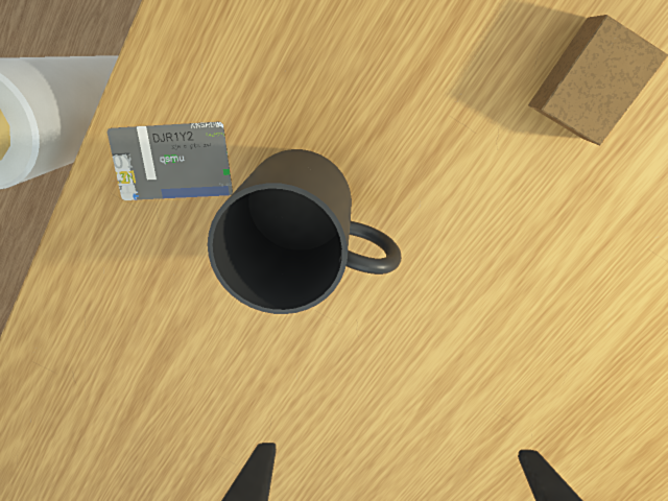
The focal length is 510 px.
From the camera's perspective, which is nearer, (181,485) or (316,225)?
(316,225)

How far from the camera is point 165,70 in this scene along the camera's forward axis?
13.81 inches

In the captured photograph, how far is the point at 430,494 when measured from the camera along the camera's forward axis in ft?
1.567

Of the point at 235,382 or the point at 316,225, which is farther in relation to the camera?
the point at 235,382

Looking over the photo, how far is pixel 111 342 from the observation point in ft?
1.429

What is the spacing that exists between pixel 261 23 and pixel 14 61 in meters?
0.192

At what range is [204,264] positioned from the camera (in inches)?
15.88

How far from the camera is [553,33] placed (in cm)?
32.9

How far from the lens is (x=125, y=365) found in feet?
1.455

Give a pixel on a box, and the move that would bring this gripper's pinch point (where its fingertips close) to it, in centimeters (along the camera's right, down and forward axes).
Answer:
(597,78), offset (14.1, -16.8, 15.1)

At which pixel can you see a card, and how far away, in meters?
(171, 161), 0.373 meters

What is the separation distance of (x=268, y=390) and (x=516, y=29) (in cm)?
33.9

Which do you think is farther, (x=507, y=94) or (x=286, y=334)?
(x=286, y=334)

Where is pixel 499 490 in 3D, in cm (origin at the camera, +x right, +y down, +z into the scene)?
(15.4, 22.2, 47.1)

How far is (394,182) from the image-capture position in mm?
371

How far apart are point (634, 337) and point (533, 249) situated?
11.5cm

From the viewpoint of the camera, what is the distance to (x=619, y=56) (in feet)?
1.001

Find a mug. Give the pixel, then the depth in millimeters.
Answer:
[291,235], 386 millimeters

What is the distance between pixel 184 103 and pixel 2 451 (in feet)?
1.271

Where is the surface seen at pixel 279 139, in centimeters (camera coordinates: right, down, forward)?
(-3.9, -8.0, 36.4)
